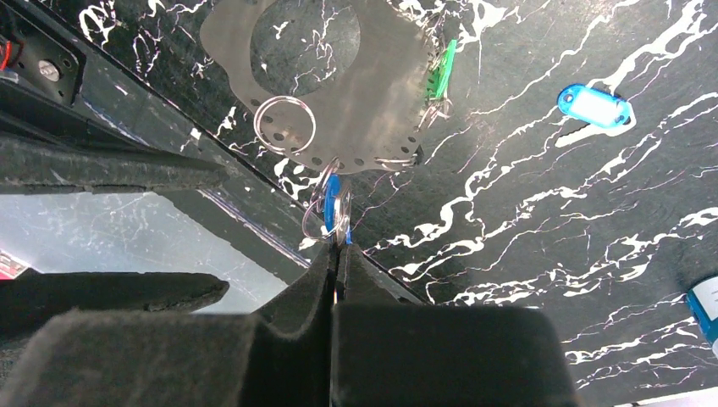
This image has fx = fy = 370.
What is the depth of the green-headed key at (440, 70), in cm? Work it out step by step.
True span: about 3.8 cm
Edge pixels: (433, 99), (447, 47)
Span in the image = sqrt((447 - 433)^2 + (99 - 47)^2) = 54 px
Depth = focal length * true span / span in the image = 370 * 3.8 / 54 = 26.0 cm
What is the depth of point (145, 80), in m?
0.34
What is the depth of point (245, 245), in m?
0.45
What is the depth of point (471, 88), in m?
0.28
